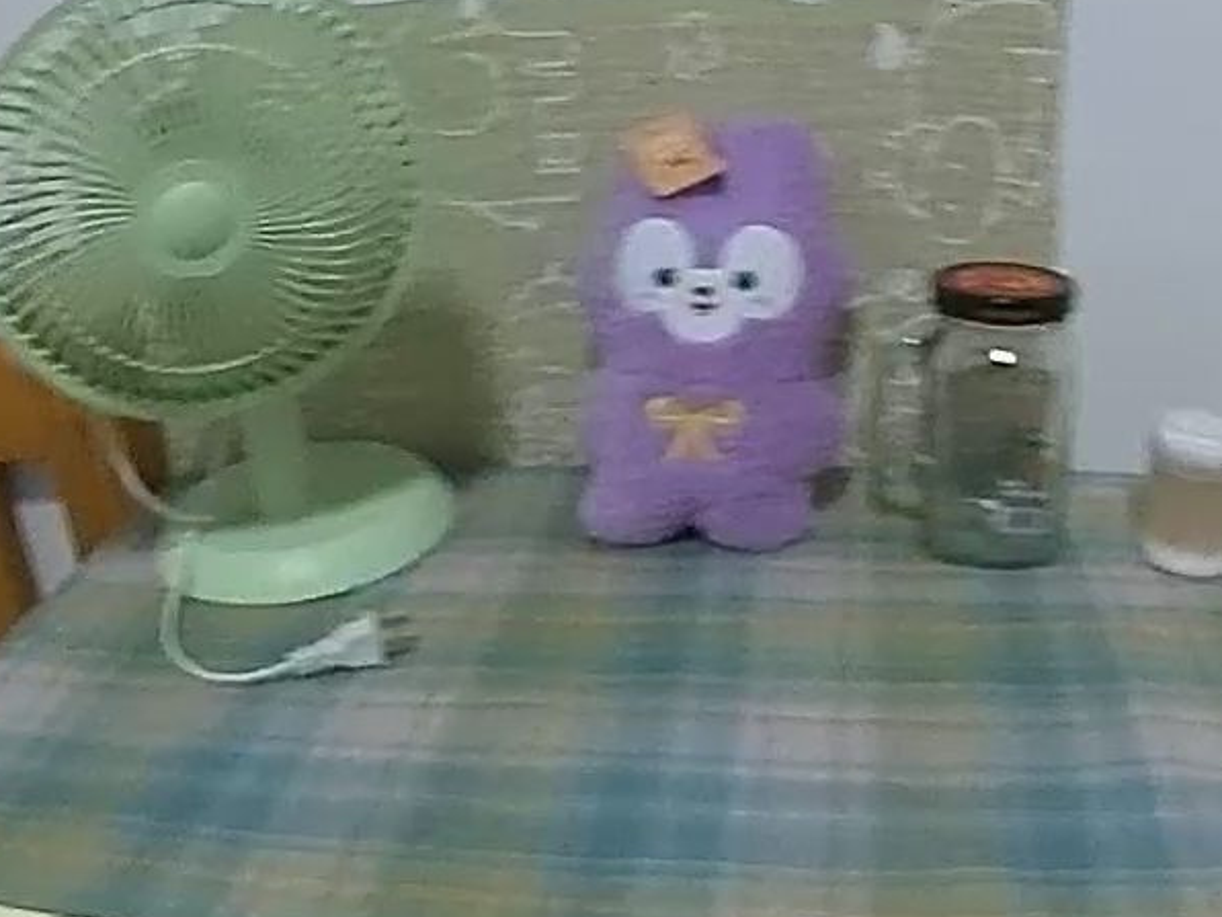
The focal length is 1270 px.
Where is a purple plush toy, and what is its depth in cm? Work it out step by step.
Pixel: (714, 290)
Endpoints: (712, 540), (720, 127)
Span in the image = sqrt((720 - 712)^2 + (540 - 127)^2) = 413 px
True span ≈ 21.7 cm
Depth = focal length * true span / span in the image = 1270 * 21.7 / 413 = 66.7 cm
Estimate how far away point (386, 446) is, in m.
0.749
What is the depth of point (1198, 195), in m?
0.626
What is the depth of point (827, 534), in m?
0.663
